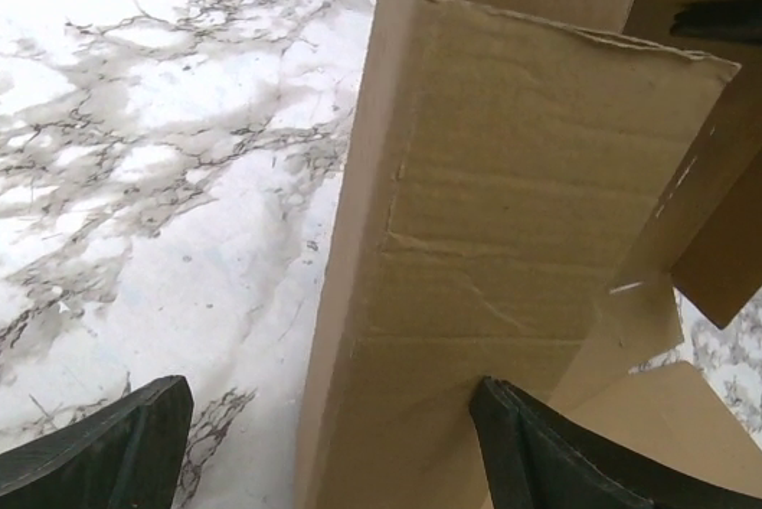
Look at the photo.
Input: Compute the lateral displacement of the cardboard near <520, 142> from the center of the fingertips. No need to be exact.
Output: The lateral offset of the cardboard near <520, 142> from the gripper fingertips is 4 centimeters to the right.
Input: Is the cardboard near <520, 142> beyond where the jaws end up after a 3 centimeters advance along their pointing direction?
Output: no
